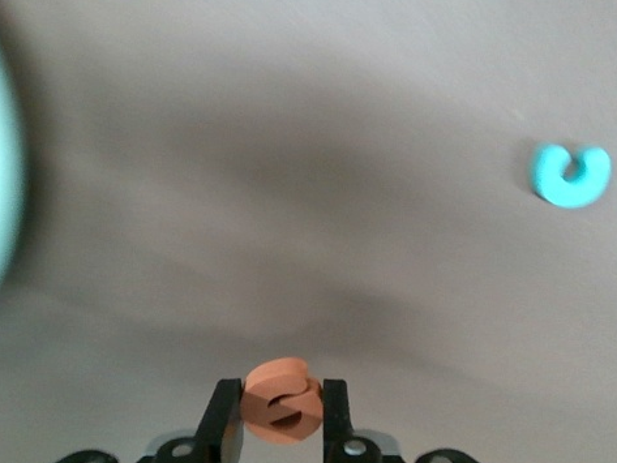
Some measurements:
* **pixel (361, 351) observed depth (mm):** 210
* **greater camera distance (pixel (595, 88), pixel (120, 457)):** pixel (120, 457)
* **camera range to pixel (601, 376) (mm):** 213
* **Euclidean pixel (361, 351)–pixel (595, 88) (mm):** 132
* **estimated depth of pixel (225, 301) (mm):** 203
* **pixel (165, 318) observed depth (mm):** 207
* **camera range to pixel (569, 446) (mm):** 226
